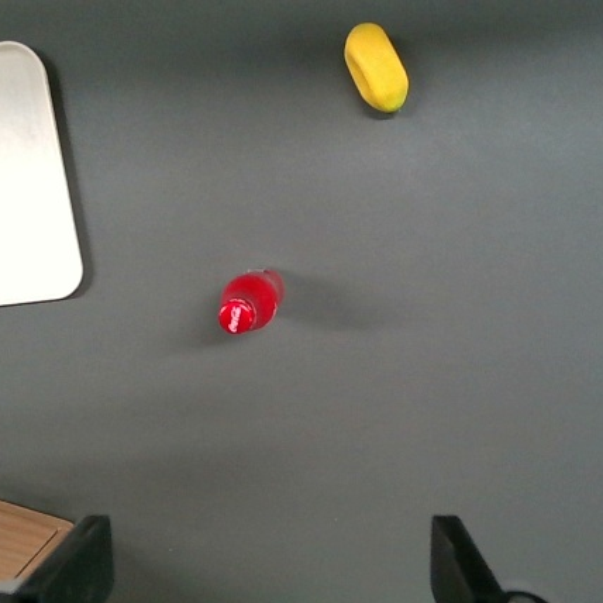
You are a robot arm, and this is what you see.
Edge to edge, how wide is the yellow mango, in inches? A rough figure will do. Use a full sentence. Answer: Edge to edge, the yellow mango spans 2 inches.
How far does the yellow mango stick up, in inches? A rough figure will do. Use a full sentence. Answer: The yellow mango rises 2 inches from the table.
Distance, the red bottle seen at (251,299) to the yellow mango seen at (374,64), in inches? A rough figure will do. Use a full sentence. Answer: The yellow mango seen at (374,64) lies at a distance from the red bottle seen at (251,299) of about 10 inches.
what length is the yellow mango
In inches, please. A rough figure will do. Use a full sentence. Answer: End to end, the yellow mango spans about 3 inches.
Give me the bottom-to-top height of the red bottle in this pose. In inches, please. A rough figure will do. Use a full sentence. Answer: The red bottle rises 5 inches from the table.
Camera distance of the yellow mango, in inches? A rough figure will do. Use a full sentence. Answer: The yellow mango is at a depth of 20 inches.
